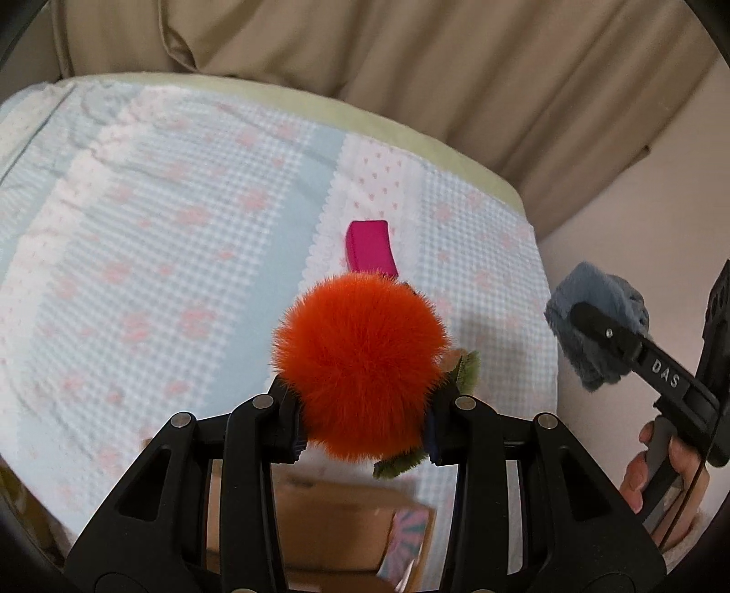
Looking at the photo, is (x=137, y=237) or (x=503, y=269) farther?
(x=503, y=269)

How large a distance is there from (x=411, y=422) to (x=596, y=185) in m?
0.886

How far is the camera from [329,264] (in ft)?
1.385

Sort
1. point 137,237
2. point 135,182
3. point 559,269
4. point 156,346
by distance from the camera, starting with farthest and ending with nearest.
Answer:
point 559,269, point 135,182, point 137,237, point 156,346

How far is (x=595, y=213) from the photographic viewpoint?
60.0 cm

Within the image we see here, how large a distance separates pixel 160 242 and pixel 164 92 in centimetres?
47.1

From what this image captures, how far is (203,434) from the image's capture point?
0.065 meters

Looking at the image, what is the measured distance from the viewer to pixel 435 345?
0.098 meters

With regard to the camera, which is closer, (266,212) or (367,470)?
(367,470)

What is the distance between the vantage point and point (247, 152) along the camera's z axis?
0.456 meters

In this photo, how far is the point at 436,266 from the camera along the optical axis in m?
0.487

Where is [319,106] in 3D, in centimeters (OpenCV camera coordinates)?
(-10.6, -41.7, 58.1)

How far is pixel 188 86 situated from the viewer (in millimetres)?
487

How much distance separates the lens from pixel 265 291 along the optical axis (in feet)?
1.224

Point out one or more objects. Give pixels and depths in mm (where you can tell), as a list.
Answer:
- magenta pouch (370, 248): 411 mm
- beige wall (639, 227)
- fluffy orange pom-pom (361, 365): 80 mm
- cardboard box (333, 525)

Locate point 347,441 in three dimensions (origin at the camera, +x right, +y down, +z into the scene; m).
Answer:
(-0.005, 0.050, 0.076)

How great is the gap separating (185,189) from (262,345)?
0.293 meters

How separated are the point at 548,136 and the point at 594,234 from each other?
312 mm
